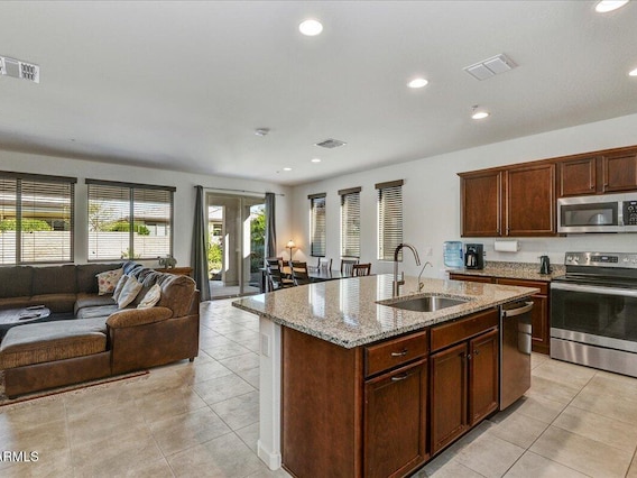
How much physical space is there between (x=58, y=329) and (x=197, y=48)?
2.97m

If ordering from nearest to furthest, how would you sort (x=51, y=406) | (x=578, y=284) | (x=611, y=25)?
1. (x=611, y=25)
2. (x=51, y=406)
3. (x=578, y=284)

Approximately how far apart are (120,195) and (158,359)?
4.06 metres

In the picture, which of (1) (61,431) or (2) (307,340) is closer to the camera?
(2) (307,340)

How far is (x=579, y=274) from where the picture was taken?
404 centimetres

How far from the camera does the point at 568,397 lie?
115 inches

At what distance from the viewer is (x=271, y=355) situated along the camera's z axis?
2.05 metres

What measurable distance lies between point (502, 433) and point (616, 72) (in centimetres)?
300

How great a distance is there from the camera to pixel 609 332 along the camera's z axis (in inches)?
136

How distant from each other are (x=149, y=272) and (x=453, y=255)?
172 inches

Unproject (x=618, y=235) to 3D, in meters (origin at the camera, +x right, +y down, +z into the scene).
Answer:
(3.36, -0.04, 3.87)

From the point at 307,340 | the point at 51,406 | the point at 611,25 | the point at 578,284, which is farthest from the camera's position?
the point at 578,284

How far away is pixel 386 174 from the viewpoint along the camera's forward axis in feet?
21.2

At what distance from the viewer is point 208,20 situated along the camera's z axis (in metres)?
2.17

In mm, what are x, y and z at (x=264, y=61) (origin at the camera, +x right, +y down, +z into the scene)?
(-423, -1379, 2661)

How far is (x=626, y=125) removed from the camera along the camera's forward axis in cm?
384

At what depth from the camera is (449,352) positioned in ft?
6.72

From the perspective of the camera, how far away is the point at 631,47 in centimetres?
248

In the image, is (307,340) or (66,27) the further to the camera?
(66,27)

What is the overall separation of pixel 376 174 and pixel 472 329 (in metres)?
4.81

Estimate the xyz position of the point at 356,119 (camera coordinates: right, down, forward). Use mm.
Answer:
(430, -1372, 3944)

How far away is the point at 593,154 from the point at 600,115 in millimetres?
429
